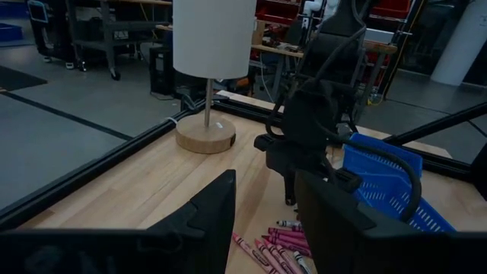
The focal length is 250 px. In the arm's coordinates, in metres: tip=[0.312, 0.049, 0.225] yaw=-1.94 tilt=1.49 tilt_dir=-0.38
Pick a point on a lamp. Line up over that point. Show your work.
Lamp: at (213, 38)
Where the gripper would land: below the picture
Gap right in the picture ≈ -0.075 m
Gap up in the picture ≈ 0.375 m
Picture right, in the arm's axes = (cos(yaw), sin(yaw)) = (cos(-1.94), sin(-1.94)) = (-0.361, -0.933)
Picture up, in the arm's axes = (-sin(yaw), cos(yaw)) = (0.933, -0.361)
Move = gap right · picture right + gap up · picture up = -0.075 · (-0.361, -0.933) + 0.375 · (0.933, -0.361) = (0.377, -0.065) m
New position = tip + move = (0.312, 0.049) + (0.377, -0.065) = (0.689, -0.016) m
Distance to move = √(0.377² + (-0.065)²) = 0.383 m
Already lined up (within 0.02 m)? 0.383 ≥ 0.02, so no
